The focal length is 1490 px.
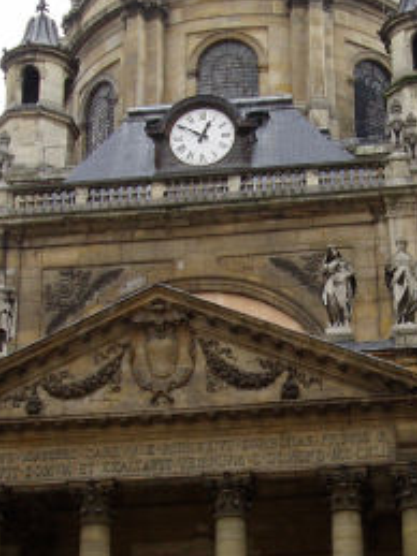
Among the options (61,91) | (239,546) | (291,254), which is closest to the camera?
(239,546)

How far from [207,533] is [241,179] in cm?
922

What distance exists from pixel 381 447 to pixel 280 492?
3231 millimetres

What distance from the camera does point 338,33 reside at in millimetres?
52350

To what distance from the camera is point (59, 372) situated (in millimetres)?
31258

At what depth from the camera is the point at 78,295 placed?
3680 cm

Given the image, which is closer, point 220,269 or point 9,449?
point 9,449

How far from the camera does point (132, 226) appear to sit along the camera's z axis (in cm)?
3719

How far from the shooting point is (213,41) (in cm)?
5217

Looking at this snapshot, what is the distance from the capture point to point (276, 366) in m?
30.4

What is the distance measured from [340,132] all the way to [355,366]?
21.5 m

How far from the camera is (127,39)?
2063 inches

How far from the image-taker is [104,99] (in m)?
53.8

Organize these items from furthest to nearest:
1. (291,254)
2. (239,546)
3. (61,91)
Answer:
(61,91) → (291,254) → (239,546)

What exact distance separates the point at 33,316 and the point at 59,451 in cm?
681

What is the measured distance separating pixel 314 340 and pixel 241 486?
3.29 metres

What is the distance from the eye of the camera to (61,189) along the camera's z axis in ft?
125

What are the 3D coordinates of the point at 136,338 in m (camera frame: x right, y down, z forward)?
(-1.50, 1.26, 31.22)

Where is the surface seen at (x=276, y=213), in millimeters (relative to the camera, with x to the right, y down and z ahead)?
(1671, -1586, 36755)

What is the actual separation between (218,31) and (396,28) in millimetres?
7792

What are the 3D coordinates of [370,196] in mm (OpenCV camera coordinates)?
(3954, -1990, 36240)

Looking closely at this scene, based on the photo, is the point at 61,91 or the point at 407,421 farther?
the point at 61,91

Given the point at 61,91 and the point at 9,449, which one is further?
the point at 61,91
